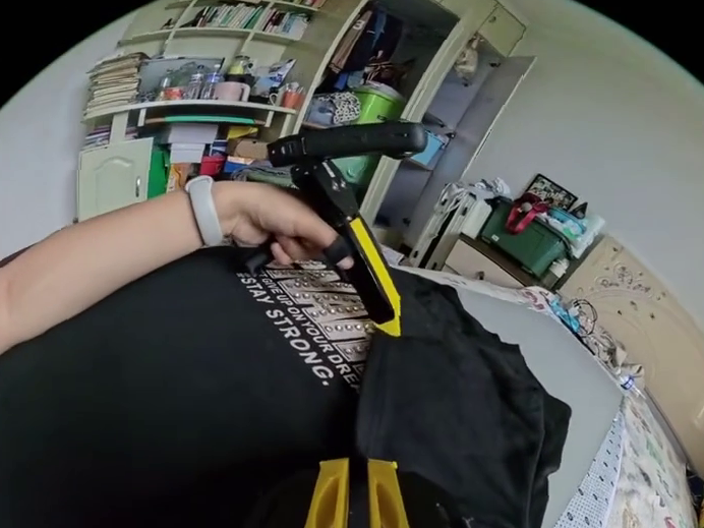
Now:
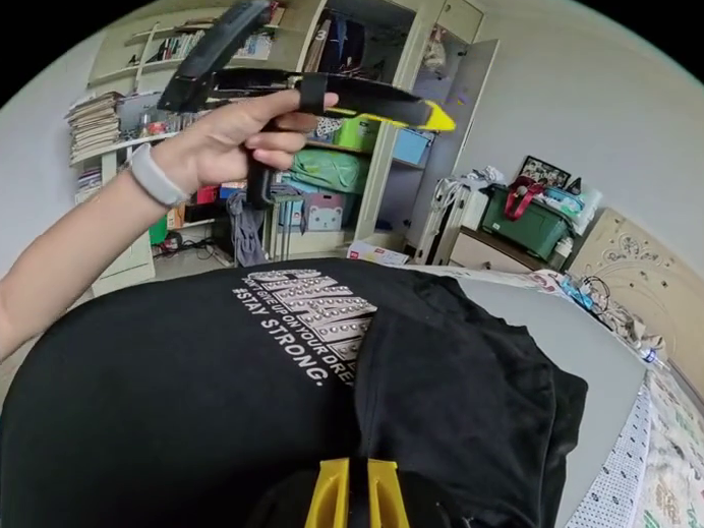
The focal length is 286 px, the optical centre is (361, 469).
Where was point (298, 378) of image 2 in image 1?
[303, 375]
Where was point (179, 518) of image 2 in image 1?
[180, 516]
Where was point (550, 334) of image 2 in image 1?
[538, 353]
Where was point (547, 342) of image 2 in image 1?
[535, 362]
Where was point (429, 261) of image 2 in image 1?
[424, 264]
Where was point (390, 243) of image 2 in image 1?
[386, 239]
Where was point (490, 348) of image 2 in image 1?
[486, 364]
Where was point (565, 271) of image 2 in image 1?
[556, 290]
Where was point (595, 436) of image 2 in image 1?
[574, 460]
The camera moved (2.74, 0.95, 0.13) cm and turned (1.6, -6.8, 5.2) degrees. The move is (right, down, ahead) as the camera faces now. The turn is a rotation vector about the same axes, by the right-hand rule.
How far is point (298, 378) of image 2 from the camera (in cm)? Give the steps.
Match in image 1: (303, 375)
Lens distortion: small
With the camera's turn undone = (303, 375) rotated by (-1.6, 6.8, -5.2) degrees = (330, 389)
Disparity in x = 330 − 298 = 32 px
Pixels from centre = 330 − 361 = -31 px
Depth = (focal length × move right − pixels from centre × move ahead) ÷ disparity = (286 × 2.74 − (-31) × 0.13) ÷ 32 = (783.64 − (-4.03)) ÷ 32 = 787.67 ÷ 32 = 24.6 cm
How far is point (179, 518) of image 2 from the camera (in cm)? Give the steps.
Match in image 1: (180, 516)
Lens distortion: too large to triangulate
Depth by eye ≈ 15.2 cm
